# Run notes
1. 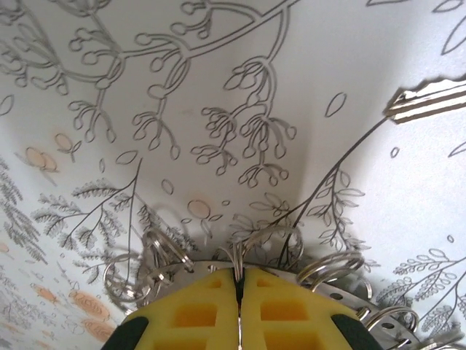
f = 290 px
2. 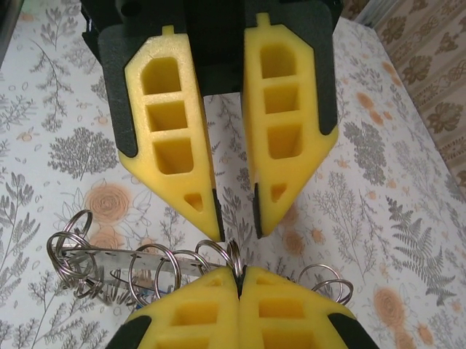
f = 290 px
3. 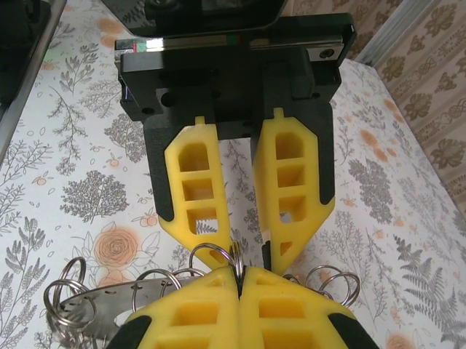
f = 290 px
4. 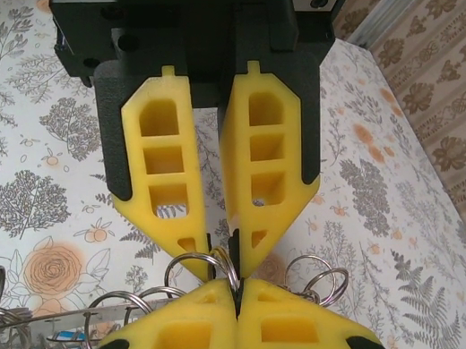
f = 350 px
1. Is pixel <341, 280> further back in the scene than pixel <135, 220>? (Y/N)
Y
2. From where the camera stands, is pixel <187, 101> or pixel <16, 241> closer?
pixel <187, 101>
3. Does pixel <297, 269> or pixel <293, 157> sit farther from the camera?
pixel <297, 269>
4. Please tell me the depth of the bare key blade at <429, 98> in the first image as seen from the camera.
62 mm
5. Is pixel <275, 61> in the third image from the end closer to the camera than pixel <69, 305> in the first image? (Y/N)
Y
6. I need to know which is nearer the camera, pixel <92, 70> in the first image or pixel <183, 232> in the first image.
pixel <92, 70> in the first image
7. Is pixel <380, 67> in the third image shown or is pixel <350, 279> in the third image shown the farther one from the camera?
pixel <380, 67> in the third image shown
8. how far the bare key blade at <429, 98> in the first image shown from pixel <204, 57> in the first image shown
53 mm
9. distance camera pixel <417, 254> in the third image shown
423 mm
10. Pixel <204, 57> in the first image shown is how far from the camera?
71 mm
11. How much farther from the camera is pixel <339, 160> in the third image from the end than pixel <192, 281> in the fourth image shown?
121 mm
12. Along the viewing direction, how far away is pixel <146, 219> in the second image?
278 mm
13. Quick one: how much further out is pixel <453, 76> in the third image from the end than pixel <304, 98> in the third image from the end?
499 mm
